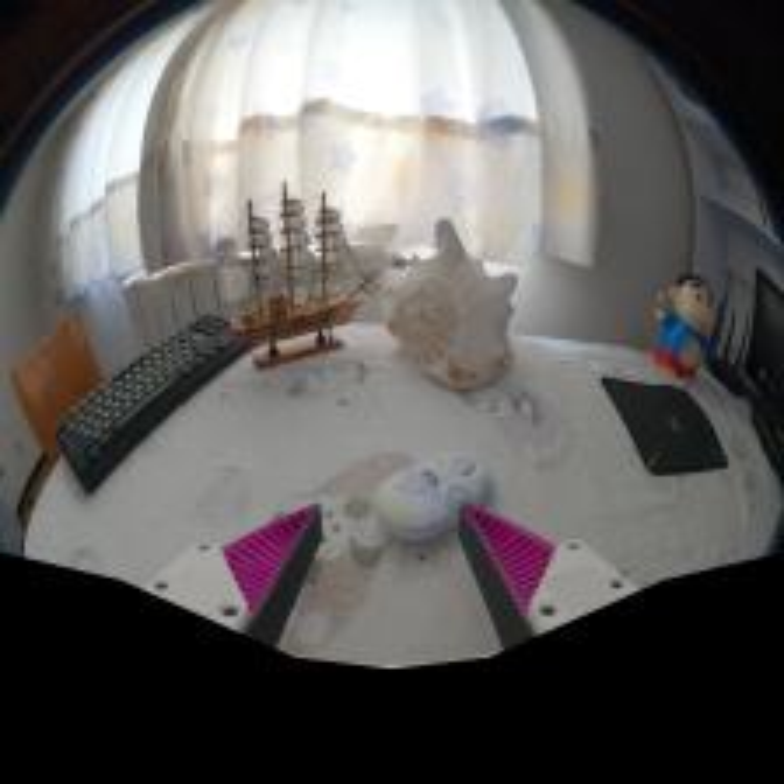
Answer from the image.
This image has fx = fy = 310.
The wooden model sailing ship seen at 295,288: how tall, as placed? 19.2cm
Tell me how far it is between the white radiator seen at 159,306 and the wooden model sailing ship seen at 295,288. 64.7cm
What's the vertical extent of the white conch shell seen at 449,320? 15.5cm
